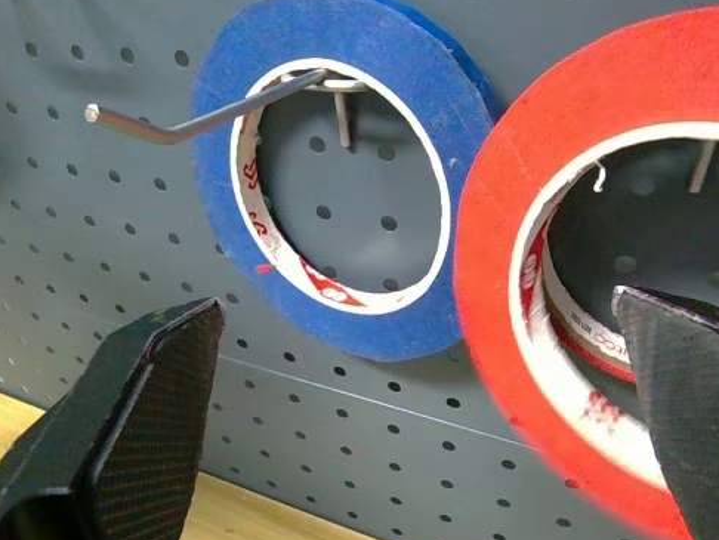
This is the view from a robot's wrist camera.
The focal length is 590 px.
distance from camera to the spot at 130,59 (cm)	20.1
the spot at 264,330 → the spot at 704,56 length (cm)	18.6
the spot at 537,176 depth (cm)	13.4
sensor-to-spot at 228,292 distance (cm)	24.4
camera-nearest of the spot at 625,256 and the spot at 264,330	spot at 625,256
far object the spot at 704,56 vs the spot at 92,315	spot at 92,315
